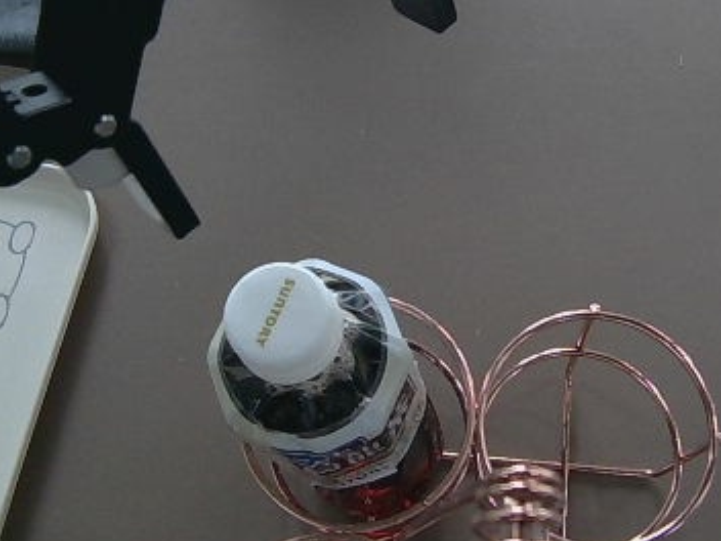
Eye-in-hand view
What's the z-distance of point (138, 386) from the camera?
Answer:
It's roughly 0.48 m from the lens.
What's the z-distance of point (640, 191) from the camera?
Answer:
It's roughly 0.49 m from the lens.
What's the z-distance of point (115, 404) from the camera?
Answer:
It's roughly 0.47 m from the lens.
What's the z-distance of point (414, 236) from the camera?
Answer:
It's roughly 0.49 m from the lens.
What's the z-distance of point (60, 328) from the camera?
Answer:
It's roughly 0.48 m from the lens.
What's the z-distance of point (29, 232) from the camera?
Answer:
It's roughly 0.51 m from the lens.
